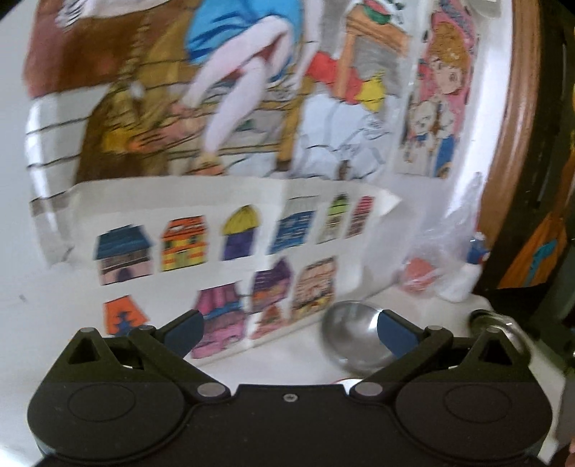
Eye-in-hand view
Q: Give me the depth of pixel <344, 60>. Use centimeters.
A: Estimated at 21.2cm.
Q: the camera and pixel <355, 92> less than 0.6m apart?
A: yes
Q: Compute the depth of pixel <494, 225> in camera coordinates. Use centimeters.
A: 49.9cm, roughly.
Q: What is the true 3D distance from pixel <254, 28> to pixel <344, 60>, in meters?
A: About 0.101m, straight-line.
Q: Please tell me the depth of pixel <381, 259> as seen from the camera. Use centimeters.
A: 46.2cm, roughly.
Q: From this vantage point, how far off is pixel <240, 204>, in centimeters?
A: Maybe 23.1cm.
